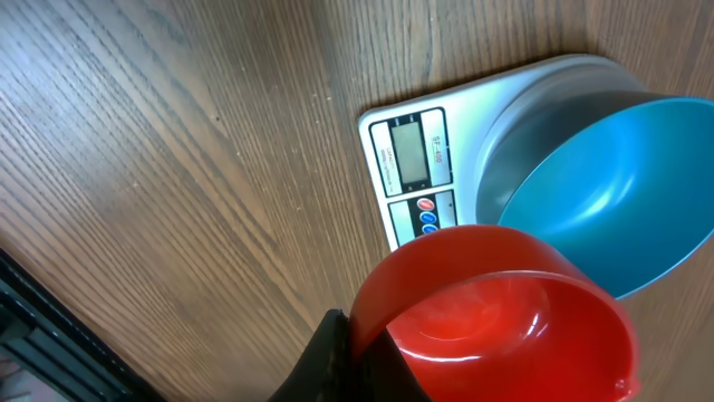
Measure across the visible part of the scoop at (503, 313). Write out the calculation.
Real size ≈ 6.3 cm
Opposite edges: (352, 312), (625, 314)
Apparent size = sqrt((625 - 352)^2 + (314 - 312)^2) = 273 px
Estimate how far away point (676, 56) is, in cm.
28.9
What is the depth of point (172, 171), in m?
0.274
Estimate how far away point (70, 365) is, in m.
0.353
